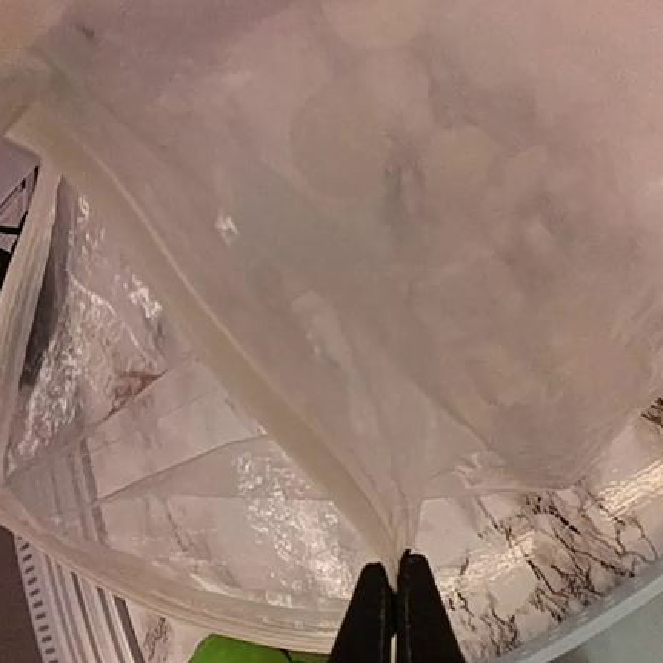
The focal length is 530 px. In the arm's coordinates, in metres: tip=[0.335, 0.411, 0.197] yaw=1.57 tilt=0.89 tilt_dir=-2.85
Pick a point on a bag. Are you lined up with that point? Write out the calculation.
Bag: pixel (514, 259)
Going straight down, the gripper lands at: (501, 540)
Error right in the image ≈ 0.021 m
Error up in the image ≈ 0.158 m
Image right, in the arm's axes = (cos(yaw), sin(yaw)) = (cos(1.57), sin(1.57)) = (0.001, 1.000)
Image up, in the arm's axes = (-sin(yaw), cos(yaw)) = (-1.000, 0.001)
Move = error right × image right + error up × image up = 0.021 × (0.001, 1.000) + 0.158 × (-1.000, 0.001) = (-0.158, 0.021) m
Target = tip + move = (0.335, 0.411) + (-0.158, 0.021) = (0.177, 0.432) m
Distance to move = √((-0.158)² + 0.021²) = 0.159 m
Lined up (within 0.02 m)? 0.159 ≥ 0.02, so no
